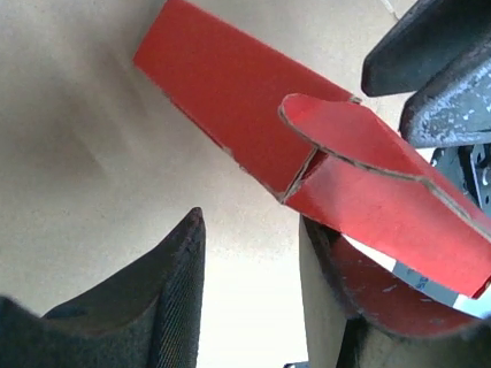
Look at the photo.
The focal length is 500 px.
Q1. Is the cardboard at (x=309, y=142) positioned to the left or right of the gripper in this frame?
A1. Right

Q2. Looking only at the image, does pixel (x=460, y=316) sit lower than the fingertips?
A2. Yes

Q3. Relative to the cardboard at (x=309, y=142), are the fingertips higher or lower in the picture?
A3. Lower

